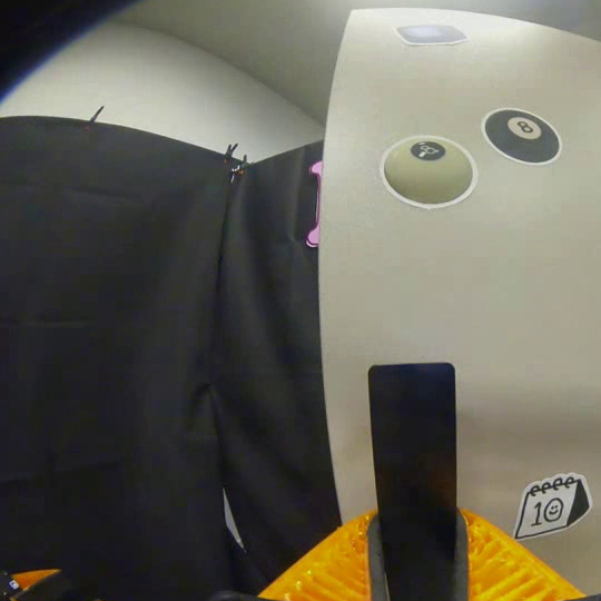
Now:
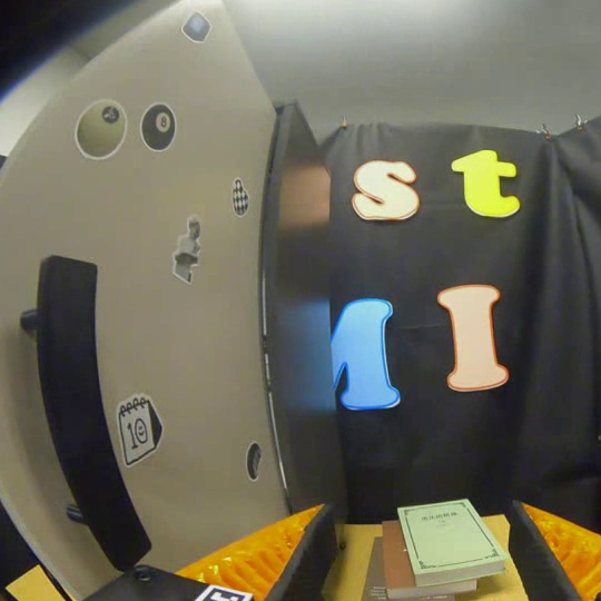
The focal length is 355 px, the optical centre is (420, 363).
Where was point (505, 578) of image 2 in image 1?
out of view
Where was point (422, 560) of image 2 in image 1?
out of view
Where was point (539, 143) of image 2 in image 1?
out of view
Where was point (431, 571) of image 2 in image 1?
out of view
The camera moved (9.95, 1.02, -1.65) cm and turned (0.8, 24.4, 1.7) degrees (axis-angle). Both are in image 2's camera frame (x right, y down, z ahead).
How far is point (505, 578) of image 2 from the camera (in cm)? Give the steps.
Match in image 1: out of view, so can't triangulate
Depth ≈ 14.0 cm
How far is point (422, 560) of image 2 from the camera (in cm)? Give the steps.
Match in image 1: out of view, so can't triangulate
Depth ≈ 12.8 cm
